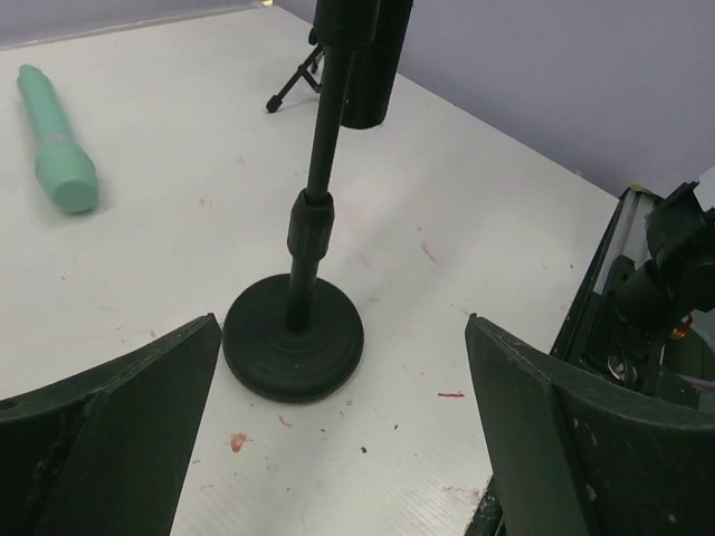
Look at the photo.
For my depth test, please say which of point <79, 354> and point <645, 504> is the farther object.
point <79, 354>
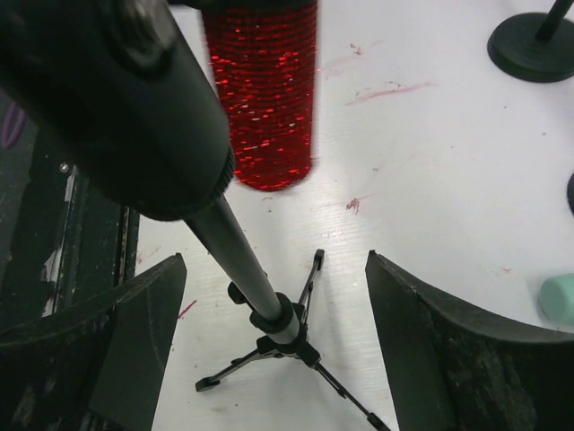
For my depth test, please say which of point <495, 103> and point <45, 334> is the farther object.
point <495, 103>
